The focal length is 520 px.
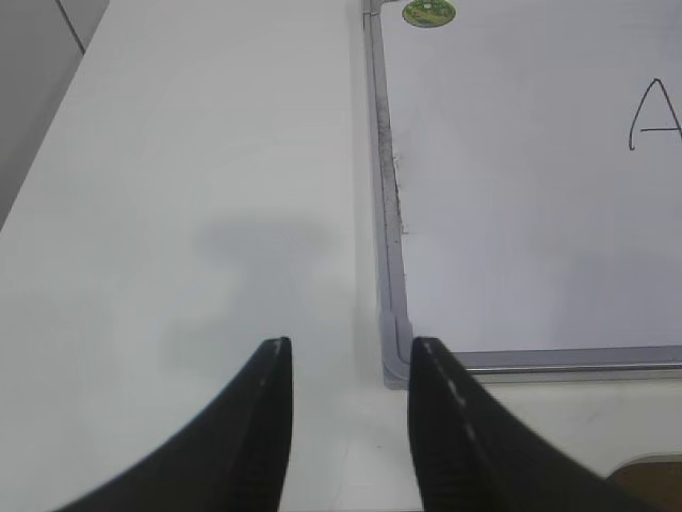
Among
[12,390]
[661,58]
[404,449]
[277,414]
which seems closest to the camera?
[277,414]

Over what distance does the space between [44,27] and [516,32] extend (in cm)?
55.0

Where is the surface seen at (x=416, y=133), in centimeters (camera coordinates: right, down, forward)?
(6.6, -9.2, 45.9)

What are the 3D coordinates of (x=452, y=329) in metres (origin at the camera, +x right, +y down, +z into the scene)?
(0.074, 0.060, 0.347)

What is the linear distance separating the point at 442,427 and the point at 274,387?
1.18 inches

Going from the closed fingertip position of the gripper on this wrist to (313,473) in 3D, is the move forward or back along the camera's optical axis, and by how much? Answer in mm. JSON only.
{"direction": "forward", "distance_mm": 183}

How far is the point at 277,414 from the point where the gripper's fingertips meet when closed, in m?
0.028

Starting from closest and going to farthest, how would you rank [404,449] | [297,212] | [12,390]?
[404,449], [12,390], [297,212]

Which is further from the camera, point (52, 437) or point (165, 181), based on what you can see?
point (165, 181)

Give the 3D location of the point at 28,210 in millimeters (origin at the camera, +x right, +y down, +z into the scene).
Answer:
(-261, -23, 442)

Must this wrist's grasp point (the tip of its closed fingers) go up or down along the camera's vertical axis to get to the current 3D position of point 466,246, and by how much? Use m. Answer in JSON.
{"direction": "up", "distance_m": 0.029}

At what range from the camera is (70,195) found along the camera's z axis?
450mm

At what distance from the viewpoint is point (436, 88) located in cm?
49.4

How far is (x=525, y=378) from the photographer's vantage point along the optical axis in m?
0.326

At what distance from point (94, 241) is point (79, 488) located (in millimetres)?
185

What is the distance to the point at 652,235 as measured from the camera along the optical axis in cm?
37.9

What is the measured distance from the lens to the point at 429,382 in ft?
0.322

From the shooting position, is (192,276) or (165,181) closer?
(192,276)

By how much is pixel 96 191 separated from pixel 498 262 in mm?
334

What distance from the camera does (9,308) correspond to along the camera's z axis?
385mm

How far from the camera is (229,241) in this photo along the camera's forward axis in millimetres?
408

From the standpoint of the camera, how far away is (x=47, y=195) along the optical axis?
0.451 m

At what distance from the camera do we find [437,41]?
0.536 m

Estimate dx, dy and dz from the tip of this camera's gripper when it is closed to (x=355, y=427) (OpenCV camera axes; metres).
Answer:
(0.006, 0.078, 0.197)

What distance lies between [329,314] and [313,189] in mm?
118

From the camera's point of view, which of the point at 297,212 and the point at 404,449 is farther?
the point at 297,212
